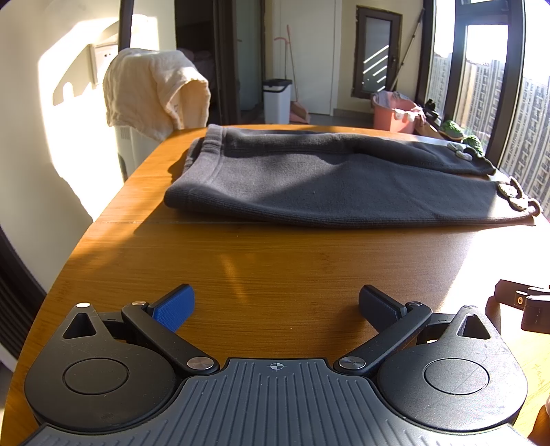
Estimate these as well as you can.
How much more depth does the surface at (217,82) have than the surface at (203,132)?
~1.032 metres.
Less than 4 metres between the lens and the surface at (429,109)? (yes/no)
Yes.
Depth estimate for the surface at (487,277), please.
~0.154 metres.
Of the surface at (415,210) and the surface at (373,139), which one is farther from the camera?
The surface at (373,139).
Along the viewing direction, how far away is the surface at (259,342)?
~0.129 metres.
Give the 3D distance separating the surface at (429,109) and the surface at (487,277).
~2.254 metres.
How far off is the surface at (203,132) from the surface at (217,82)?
~1.311 metres.
